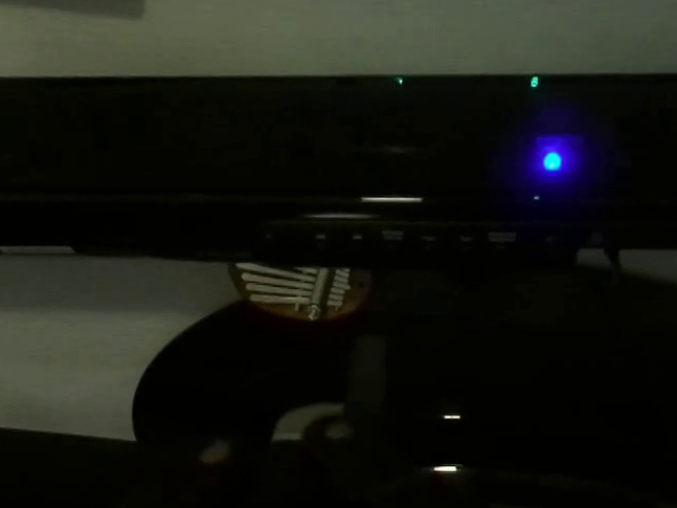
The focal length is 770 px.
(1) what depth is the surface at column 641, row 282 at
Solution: 0.342 metres
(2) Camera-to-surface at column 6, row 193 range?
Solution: 0.299 metres
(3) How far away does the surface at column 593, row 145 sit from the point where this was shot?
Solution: 0.269 metres
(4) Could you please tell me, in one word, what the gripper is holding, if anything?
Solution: Nothing
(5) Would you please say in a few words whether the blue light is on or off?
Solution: It is on
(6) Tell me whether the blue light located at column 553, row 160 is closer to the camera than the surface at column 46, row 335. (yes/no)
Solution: yes
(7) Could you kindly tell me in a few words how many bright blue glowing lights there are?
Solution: Just one
